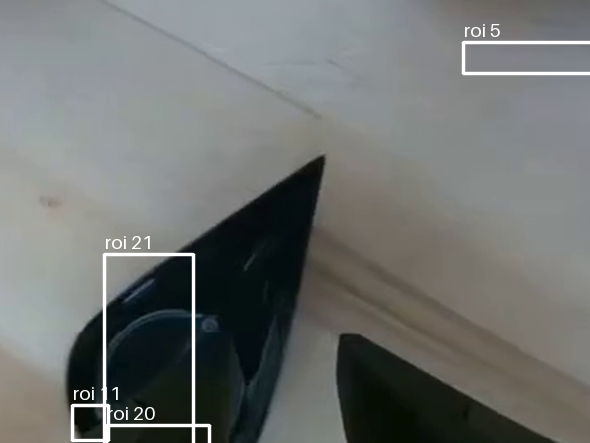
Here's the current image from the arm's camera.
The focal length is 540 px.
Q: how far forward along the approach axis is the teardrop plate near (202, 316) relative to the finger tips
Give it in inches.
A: 0.8
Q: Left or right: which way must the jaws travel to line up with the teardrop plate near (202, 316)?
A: left
